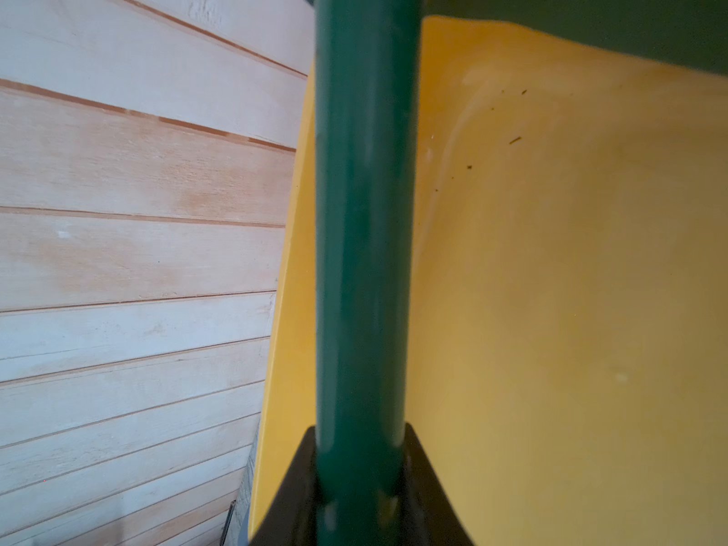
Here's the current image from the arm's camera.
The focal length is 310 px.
Depth to the point at (570, 372), please. I need it in cm.
12.0 centimetres.
What's the z-distance of the point at (2, 250) from the camera, in cm?
18.7 centimetres.
Find the distance between the point at (574, 398) and the camera. I need it in cm.
12.0 centimetres.
I'm wondering how far the point at (74, 36) is from the point at (570, 372). I need it in cm.
27.7 centimetres.
Depth of the point at (35, 166) from the viewer, in cm?
17.4 centimetres.
Depth estimate for the point at (203, 217), please. I need it in cm.
24.1 centimetres.
Need depth of the point at (209, 316) from the camera. I need it in cm.
29.7 centimetres.
